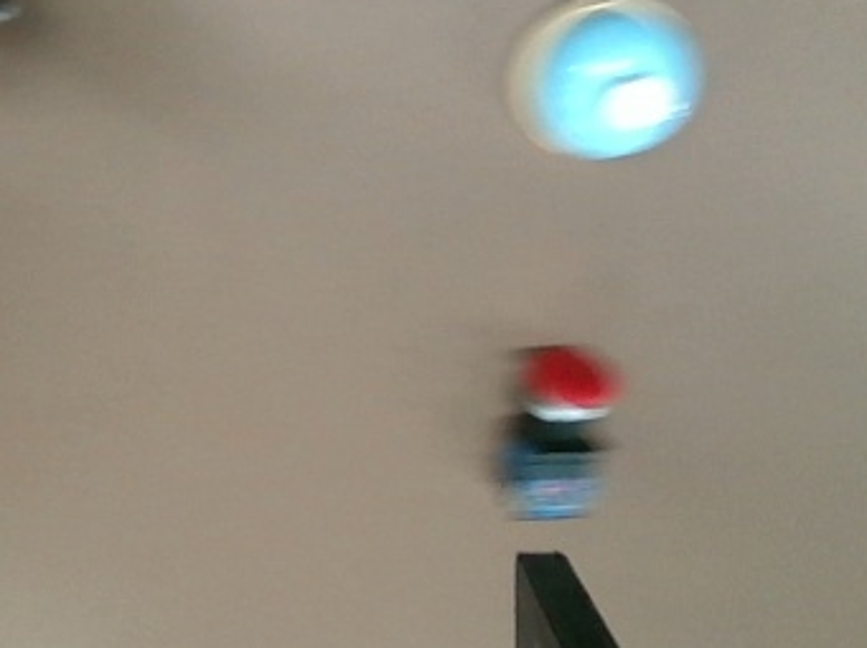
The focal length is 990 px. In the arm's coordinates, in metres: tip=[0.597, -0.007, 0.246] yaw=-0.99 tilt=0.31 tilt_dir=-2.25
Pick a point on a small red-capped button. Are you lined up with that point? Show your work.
Small red-capped button: at (565, 428)
Spot straight below the gripper: (192, 118)
Offset right in the image: about 0.160 m
Offset up in the image: about -0.149 m
Image right, in the arm's axes = (cos(yaw), sin(yaw)) = (cos(-0.99), sin(-0.99)) = (0.549, -0.836)
Image up, in the arm's axes = (-sin(yaw), cos(yaw)) = (0.836, 0.549)
Move = offset right * image right + offset up * image up = 0.160 * (0.549, -0.836) + (-0.149) * (0.836, 0.549) = (-0.037, -0.216) m
Goal = tip + move = (0.597, -0.007) + (-0.037, -0.216) = (0.560, -0.223) m
Distance to move = sqrt((-0.037)^2 + (-0.216)^2) = 0.219 m
Lined up (within 0.02 m)? 0.219 >= 0.02, so no
